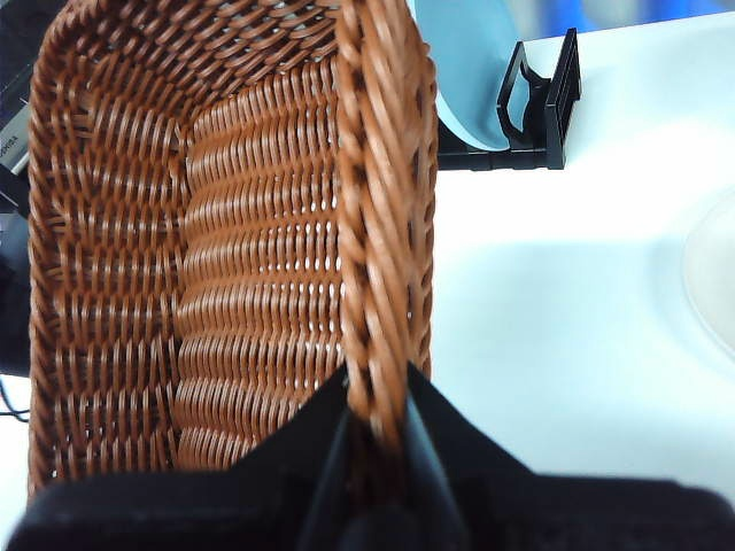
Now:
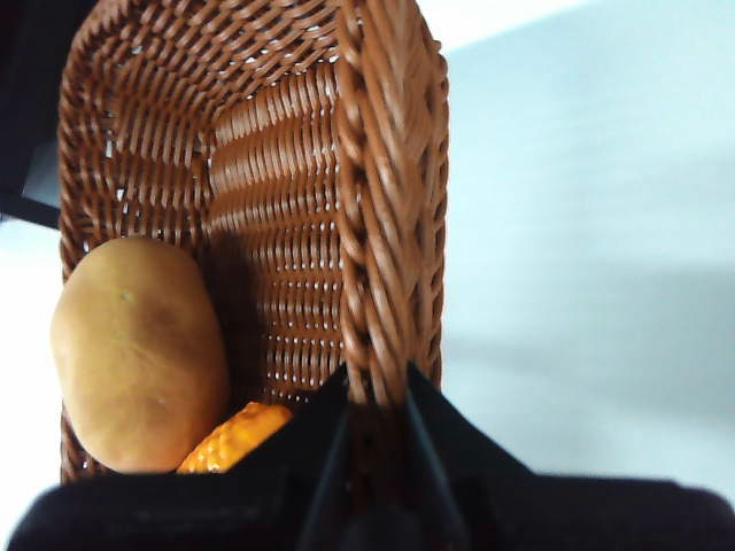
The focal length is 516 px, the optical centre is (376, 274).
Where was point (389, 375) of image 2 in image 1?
moved
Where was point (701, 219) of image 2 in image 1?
[593, 337]
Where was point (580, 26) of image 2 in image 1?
[539, 216]
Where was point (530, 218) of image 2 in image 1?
[492, 318]
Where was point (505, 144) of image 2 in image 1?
[483, 270]
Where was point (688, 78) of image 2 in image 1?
[596, 259]
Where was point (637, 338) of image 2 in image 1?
[549, 399]
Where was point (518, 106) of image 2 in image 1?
[494, 250]
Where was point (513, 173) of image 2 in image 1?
[485, 289]
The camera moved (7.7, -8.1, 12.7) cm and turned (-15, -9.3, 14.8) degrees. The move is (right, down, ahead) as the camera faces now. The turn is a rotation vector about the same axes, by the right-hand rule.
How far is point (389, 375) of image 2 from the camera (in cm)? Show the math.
Same point in image 1: it moved, so can't triangulate
Depth by eye: about 10.7 cm
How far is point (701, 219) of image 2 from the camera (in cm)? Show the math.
Same point in image 1: (593, 337)
Lens distortion: small
Corrected for the turn = (593, 337) rotated by (15, 9.3, -14.8) degrees = (696, 126)
Disparity in y = 126 - 219 = -93 px
Pixels from centre = 126 - 274 = -148 px
Depth = (focal length * move down - pixels from centre * move ahead) / disparity = (516 * (-8.1) - (-148) * 12.7) / (-93) = (-4179.6 - (-1879.6)) / (-93) = -2300 / (-93) = 24.7 cm
